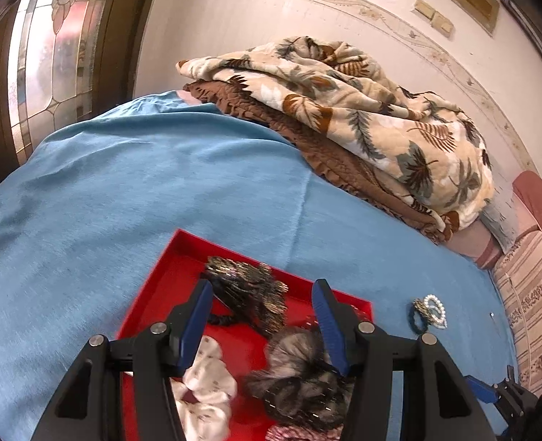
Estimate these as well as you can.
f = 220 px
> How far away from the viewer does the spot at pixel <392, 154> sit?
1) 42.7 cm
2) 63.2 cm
1
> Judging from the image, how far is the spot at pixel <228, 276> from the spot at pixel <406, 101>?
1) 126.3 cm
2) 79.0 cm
2
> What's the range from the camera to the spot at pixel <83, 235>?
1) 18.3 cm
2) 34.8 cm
1
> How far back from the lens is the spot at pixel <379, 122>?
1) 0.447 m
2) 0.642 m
1
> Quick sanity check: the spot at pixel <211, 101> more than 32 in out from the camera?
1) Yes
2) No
2
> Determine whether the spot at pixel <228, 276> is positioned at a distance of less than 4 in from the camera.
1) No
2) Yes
1
